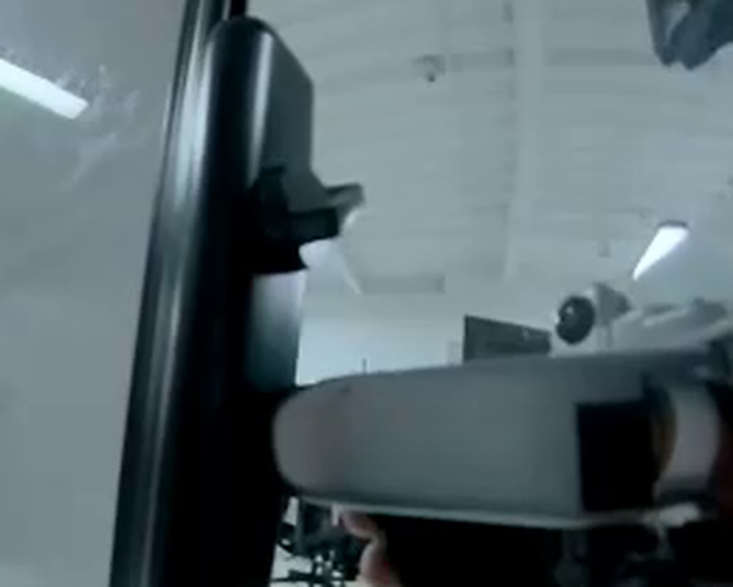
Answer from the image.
Estimate depth: point (407, 224).
As far as I can tell, point (407, 224) is 3.50m from the camera.
Estimate depth: point (311, 543).
As far as I can tell, point (311, 543) is 1.94m from the camera.
Estimate depth: point (452, 218).
As far as I can tell, point (452, 218) is 3.39m from the camera.
Estimate depth: point (370, 52).
As far as I can tell, point (370, 52) is 2.02m from the camera.
